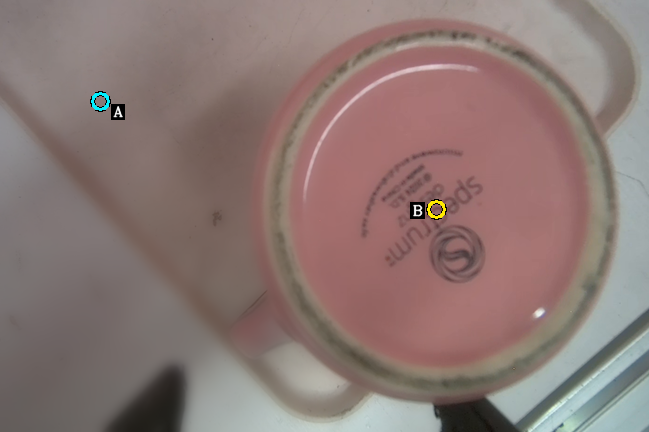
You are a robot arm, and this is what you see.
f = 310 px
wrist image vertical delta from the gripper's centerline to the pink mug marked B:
up by 5.6 cm
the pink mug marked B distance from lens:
7.0 cm
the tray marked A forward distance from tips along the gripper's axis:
14.2 cm
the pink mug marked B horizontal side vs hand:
right
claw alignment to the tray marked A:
left by 12.7 cm and up by 5.5 cm
